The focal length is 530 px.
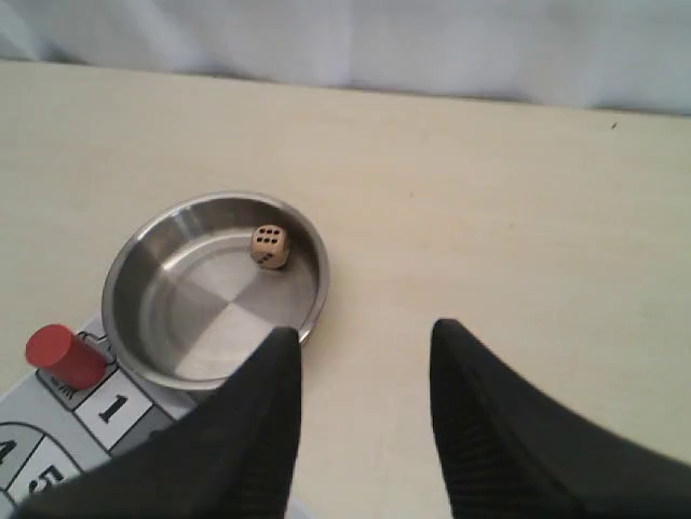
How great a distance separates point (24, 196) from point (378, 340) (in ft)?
1.318

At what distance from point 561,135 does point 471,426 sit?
0.526m

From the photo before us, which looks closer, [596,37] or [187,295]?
[187,295]

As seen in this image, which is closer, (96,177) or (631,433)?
(631,433)

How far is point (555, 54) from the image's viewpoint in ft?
1.721

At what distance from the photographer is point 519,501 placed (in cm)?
6.3

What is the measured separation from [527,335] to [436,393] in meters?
0.341

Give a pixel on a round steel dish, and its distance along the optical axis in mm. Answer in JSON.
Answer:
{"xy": [135, 302], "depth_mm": 440}

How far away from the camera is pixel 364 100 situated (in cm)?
60.9

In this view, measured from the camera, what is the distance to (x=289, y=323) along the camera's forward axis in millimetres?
443

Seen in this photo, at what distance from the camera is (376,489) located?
0.369 meters

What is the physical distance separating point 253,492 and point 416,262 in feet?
1.349

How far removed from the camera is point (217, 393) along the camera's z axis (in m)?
0.087

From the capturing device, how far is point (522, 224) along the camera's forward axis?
0.490 metres

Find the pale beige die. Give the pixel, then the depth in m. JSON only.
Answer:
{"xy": [269, 245], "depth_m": 0.450}

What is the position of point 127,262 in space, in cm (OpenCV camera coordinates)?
(-17.7, 1.9, 43.6)

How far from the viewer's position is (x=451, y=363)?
0.097 meters

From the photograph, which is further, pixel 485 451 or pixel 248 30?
pixel 248 30

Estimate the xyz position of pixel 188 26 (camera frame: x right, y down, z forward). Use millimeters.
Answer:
(-173, -235, 593)
